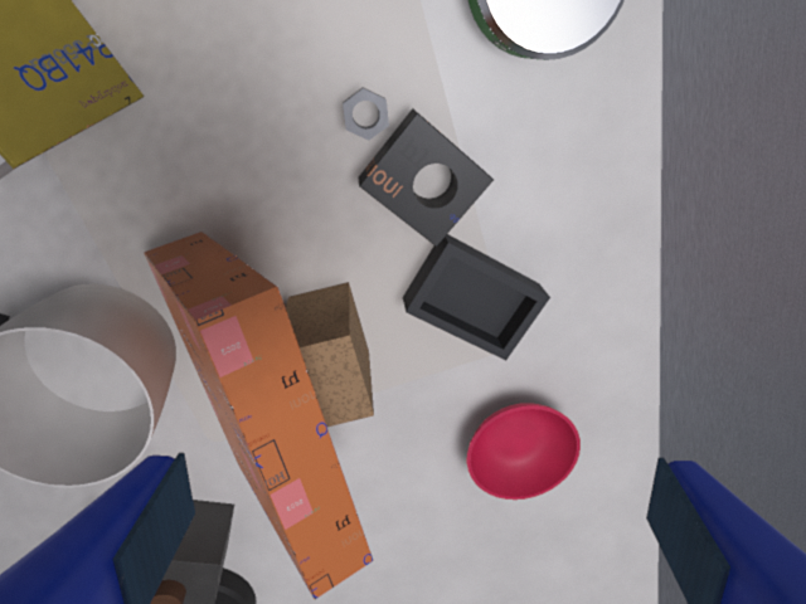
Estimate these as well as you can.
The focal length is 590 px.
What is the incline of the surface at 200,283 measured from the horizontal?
90°
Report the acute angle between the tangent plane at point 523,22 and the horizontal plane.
0°
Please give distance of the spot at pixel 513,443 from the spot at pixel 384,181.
240 millimetres
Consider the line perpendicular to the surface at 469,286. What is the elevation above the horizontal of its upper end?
90°
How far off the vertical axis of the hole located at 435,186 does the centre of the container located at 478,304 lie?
86 millimetres
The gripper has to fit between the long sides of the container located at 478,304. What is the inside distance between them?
42 millimetres
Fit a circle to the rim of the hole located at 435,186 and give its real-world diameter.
27 millimetres
